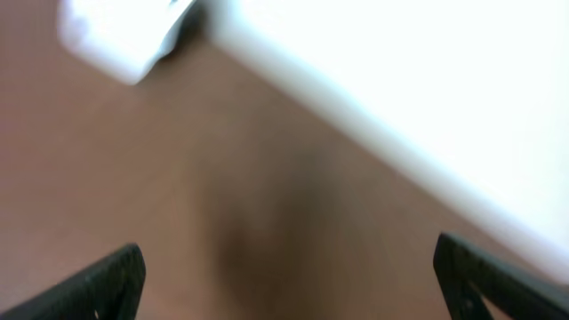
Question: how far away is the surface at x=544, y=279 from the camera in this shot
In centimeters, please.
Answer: 43.3 cm.

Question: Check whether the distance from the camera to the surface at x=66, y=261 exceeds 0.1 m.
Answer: Yes.

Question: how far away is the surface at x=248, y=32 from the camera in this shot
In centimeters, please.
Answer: 37.4 cm.

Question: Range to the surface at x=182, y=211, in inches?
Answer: 9.9 in.

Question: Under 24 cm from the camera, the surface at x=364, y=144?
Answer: No.

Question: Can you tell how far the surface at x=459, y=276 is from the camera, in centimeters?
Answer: 8.0 cm.

